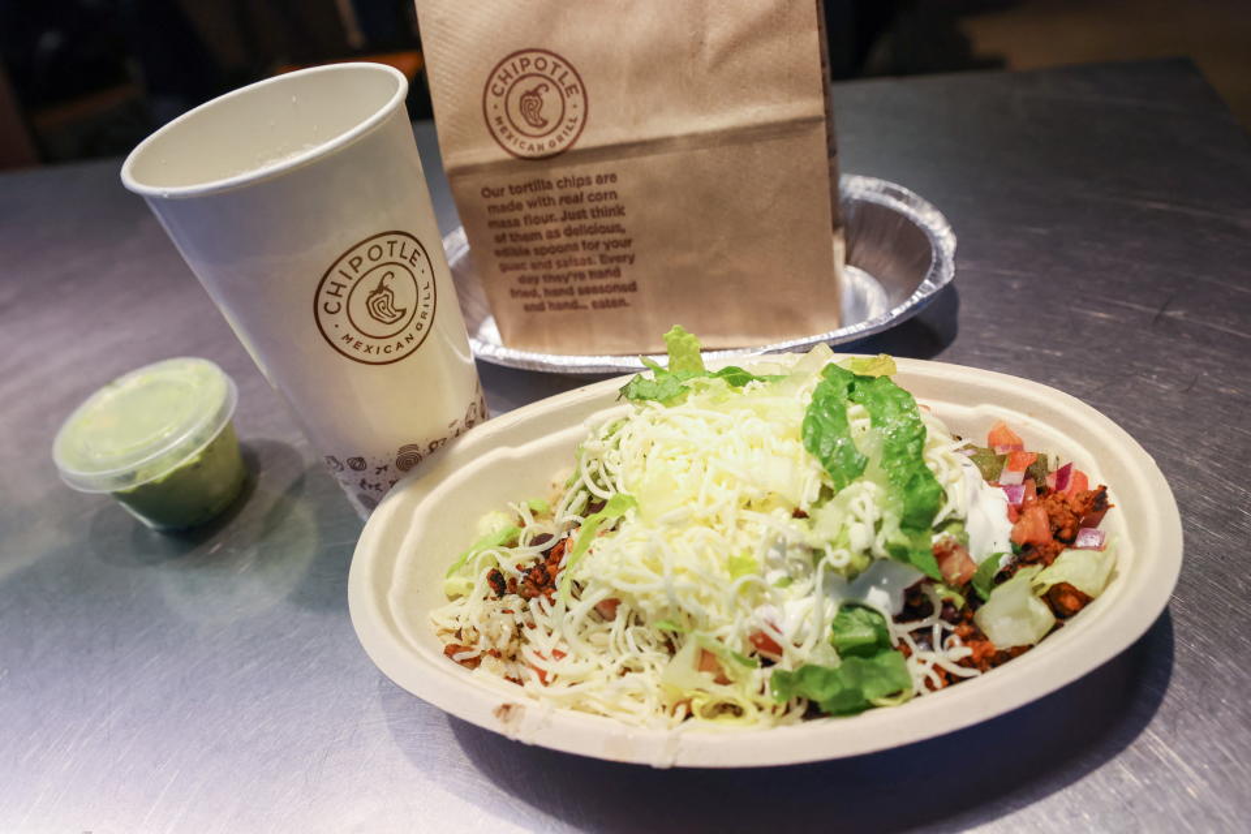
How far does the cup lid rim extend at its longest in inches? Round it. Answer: 3 in
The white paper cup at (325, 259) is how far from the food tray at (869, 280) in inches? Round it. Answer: 9 in
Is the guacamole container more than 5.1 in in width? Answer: No
